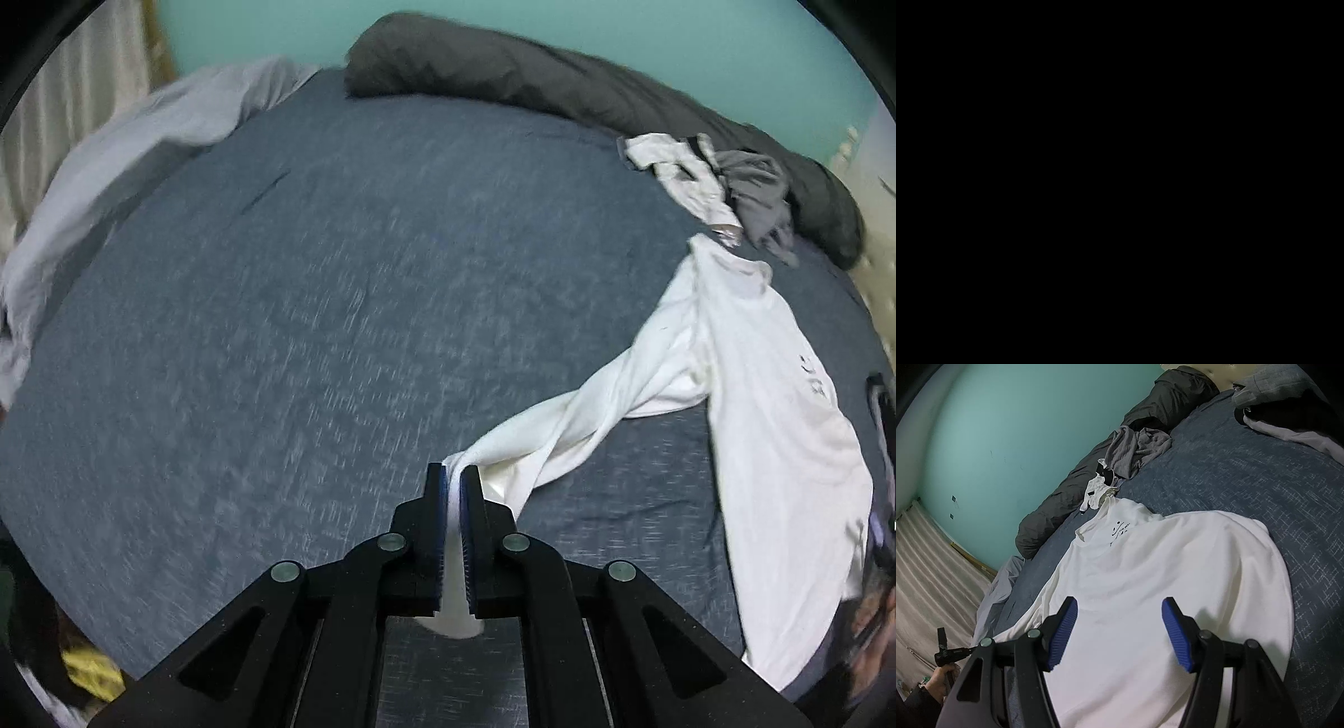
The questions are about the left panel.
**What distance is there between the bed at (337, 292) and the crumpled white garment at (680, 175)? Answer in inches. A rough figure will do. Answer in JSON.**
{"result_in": 27}

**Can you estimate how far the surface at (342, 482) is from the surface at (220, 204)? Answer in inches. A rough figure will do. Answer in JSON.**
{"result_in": 17}

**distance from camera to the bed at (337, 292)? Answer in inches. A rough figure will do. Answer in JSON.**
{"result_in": 12}

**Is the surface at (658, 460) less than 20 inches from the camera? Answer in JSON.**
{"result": true}

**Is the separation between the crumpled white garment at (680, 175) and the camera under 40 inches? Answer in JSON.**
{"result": true}

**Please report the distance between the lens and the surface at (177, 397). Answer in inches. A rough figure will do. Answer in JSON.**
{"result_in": 9}

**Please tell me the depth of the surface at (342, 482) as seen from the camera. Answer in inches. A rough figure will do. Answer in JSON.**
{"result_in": 9}

